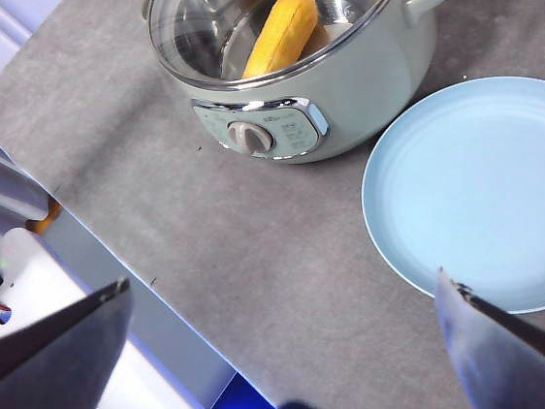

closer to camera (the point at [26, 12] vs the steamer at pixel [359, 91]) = steamer at pixel [359, 91]
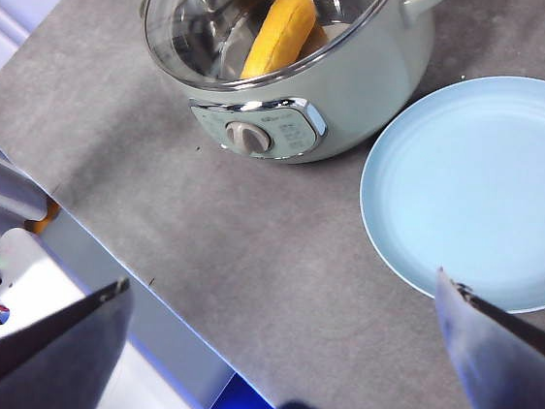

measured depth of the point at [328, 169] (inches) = 16.9
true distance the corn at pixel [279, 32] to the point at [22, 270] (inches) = 16.6
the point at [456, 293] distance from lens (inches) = 4.7
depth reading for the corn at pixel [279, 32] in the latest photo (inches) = 16.1
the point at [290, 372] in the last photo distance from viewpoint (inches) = 14.2
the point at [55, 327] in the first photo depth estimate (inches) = 3.8
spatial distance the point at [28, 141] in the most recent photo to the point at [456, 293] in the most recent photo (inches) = 26.4
